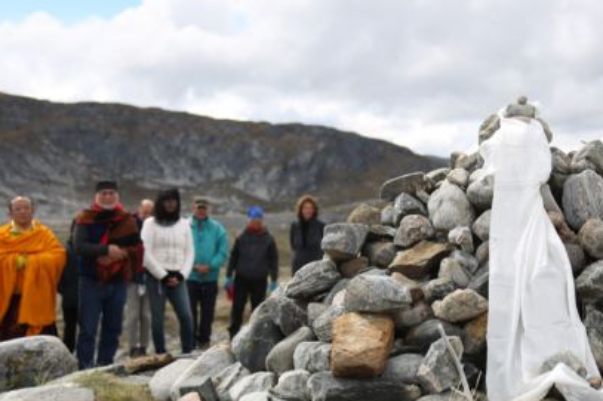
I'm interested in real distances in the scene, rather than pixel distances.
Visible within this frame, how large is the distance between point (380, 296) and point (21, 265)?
4.72 meters

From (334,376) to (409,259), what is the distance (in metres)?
1.40

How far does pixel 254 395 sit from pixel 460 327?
1700 millimetres

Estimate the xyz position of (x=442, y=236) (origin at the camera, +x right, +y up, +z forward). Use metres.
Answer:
(1.20, -0.30, 7.26)

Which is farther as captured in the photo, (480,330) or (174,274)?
(174,274)

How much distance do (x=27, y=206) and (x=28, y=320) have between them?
4.08 ft

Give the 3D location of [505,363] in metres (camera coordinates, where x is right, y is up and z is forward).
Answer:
(1.47, -1.17, 6.04)

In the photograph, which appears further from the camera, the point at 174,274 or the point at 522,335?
the point at 174,274

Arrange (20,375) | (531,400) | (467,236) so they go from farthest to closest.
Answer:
(20,375), (467,236), (531,400)

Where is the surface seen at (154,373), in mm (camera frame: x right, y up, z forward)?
(-1524, -1811, 8998)

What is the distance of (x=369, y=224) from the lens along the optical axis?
7.89m

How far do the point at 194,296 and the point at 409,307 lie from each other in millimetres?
5335

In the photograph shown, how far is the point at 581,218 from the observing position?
22.4 feet

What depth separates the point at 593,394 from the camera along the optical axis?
5662 mm

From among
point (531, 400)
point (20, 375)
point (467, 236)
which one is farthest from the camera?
point (20, 375)

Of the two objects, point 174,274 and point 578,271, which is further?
point 174,274

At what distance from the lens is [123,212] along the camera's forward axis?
383 inches

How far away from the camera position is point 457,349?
243 inches

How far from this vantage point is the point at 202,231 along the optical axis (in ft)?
36.4

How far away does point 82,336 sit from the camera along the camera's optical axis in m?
9.74

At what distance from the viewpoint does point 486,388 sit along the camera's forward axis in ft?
20.0

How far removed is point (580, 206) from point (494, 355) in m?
1.61

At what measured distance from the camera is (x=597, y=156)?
7.36m
